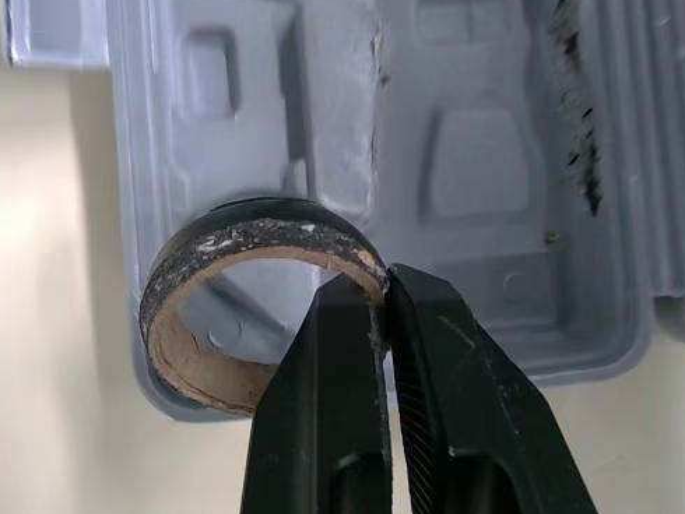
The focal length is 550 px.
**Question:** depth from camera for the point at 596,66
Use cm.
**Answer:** 13.4

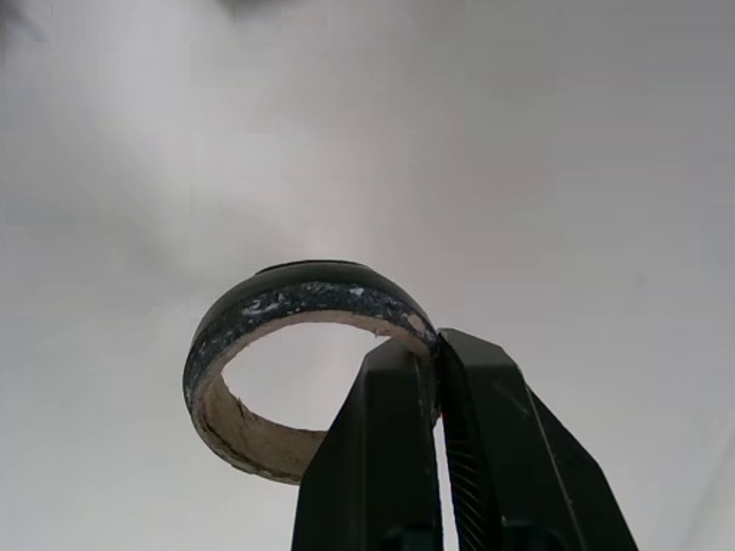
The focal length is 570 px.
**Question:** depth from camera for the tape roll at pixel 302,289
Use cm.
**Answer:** 7.7

